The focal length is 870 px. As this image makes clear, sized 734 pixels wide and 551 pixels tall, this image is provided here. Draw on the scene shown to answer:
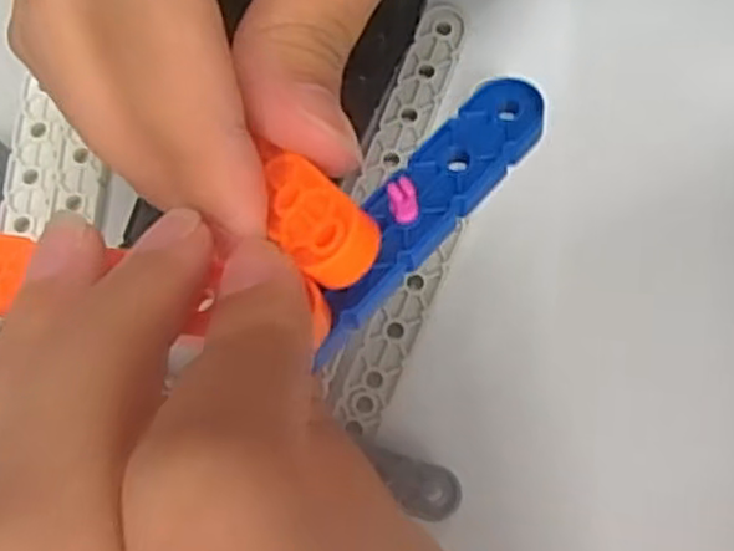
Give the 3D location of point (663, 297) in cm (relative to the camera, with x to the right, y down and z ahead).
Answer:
(7.4, 0.6, 21.9)

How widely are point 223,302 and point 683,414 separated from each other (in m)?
0.143

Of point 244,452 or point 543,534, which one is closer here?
point 244,452

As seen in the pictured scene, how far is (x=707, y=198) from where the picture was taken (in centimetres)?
22.1

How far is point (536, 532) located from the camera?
0.207 metres

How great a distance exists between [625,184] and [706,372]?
1.98 inches

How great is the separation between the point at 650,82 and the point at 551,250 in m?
0.051

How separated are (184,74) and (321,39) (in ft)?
0.101

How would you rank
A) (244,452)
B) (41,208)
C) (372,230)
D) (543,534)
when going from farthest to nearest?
1. (543,534)
2. (41,208)
3. (372,230)
4. (244,452)

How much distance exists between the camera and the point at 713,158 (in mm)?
221

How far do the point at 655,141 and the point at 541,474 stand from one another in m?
0.088

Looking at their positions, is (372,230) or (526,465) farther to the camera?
(526,465)

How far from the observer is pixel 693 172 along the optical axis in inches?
8.72

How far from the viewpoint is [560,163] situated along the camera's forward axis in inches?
8.79

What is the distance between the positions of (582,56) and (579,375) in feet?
0.269

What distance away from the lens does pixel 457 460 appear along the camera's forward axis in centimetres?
21.0

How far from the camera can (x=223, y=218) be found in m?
0.127

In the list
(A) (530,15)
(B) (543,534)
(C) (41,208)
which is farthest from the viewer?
(A) (530,15)

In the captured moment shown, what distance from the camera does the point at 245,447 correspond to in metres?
0.086

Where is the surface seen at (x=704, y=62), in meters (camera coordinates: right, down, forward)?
(0.087, -0.055, 0.226)

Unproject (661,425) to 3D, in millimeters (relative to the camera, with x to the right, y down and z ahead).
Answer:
(71, 37, 215)

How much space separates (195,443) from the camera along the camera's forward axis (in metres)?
0.084

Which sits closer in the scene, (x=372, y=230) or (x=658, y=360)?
(x=372, y=230)
